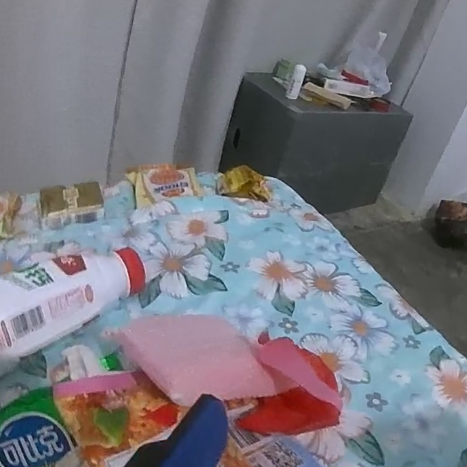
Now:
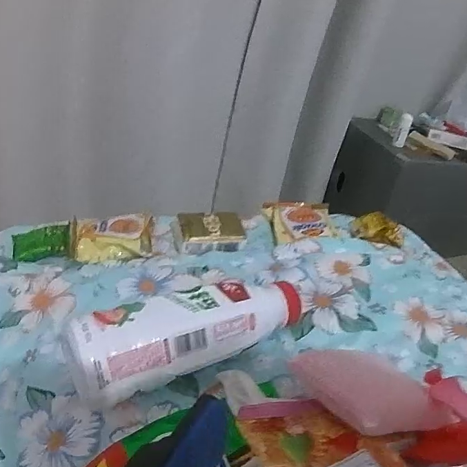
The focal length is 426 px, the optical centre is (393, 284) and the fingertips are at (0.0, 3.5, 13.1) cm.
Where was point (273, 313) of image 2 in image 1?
[112, 282]
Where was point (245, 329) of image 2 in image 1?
[83, 302]
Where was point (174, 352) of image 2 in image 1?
[13, 333]
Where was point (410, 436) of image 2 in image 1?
[248, 403]
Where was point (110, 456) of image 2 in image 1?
out of view
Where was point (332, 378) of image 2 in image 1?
[147, 347]
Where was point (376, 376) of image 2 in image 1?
[198, 342]
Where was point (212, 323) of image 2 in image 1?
[47, 299]
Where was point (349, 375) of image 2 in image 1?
[165, 343]
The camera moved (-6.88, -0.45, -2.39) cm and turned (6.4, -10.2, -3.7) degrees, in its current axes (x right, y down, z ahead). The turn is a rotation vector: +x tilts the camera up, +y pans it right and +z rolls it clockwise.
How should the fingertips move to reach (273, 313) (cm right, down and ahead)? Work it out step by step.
Same point in image 1: (112, 282)
Lens distortion: too large to triangulate
Depth by eye ≈ 33.4 cm
Right of the camera ≈ -9.7 cm
Down from the camera ≈ 2.3 cm
From the fingertips = (right, down, depth) - fingertips = (-9.7, 2.3, 33.4) - (0.0, 3.5, 13.1) = (-9.7, -1.2, 20.3) cm
Between the fingers? no
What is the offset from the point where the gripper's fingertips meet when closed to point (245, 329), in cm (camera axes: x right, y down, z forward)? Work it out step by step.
Same point in image 1: (83, 302)
Lens distortion: too large to triangulate
Depth by eye ≈ 30.8 cm
Right of the camera ≈ -11.2 cm
Down from the camera ≈ 3.4 cm
From the fingertips = (right, down, depth) - fingertips = (-11.2, 3.4, 30.8) - (0.0, 3.5, 13.1) = (-11.2, -0.1, 17.7) cm
Between the fingers? no
